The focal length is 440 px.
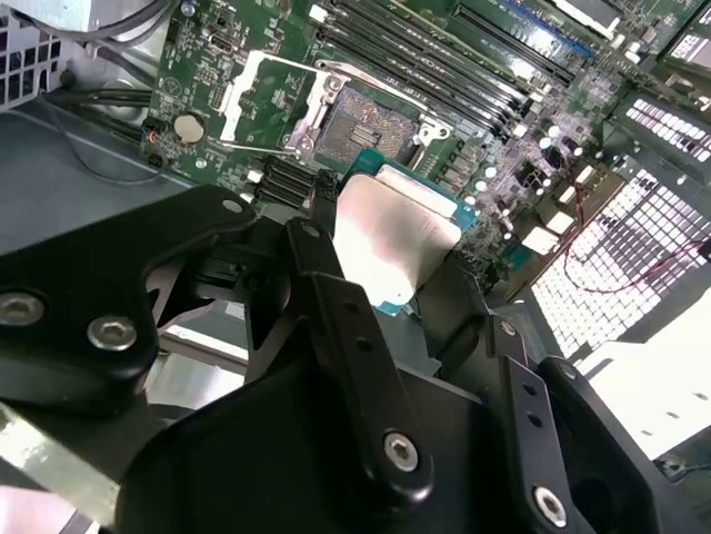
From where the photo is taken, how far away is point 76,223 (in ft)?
0.817

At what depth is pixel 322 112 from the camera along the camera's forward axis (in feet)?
0.972

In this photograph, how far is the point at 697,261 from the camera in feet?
0.741

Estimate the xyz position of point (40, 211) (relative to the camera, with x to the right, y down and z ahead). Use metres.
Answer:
(-0.174, -0.029, 0.242)

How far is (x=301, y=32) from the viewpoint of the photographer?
0.904 ft

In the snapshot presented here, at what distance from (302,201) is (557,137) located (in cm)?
19.0

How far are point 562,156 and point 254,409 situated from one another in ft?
1.020

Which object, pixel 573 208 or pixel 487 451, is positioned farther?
pixel 573 208

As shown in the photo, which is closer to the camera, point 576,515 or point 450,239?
point 576,515

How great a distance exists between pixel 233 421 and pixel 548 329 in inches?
11.30

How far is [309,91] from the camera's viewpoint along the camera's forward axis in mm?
296

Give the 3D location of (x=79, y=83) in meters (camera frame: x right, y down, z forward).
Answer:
(-0.196, -0.129, 0.312)

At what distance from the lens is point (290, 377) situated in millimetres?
73

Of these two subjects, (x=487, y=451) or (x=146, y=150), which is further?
(x=146, y=150)

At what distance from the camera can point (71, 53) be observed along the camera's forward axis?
29.9cm

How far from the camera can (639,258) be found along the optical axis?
260mm

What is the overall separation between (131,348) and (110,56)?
315 millimetres

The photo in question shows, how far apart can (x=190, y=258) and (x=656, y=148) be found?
28.1 cm

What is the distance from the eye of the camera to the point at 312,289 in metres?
0.087

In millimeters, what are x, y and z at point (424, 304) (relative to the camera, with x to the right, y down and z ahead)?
(25, 14, 153)

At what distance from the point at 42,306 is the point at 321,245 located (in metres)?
0.059

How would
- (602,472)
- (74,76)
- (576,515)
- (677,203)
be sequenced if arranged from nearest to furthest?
1. (576,515)
2. (602,472)
3. (677,203)
4. (74,76)

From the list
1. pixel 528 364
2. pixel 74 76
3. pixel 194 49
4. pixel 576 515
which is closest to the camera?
pixel 576 515
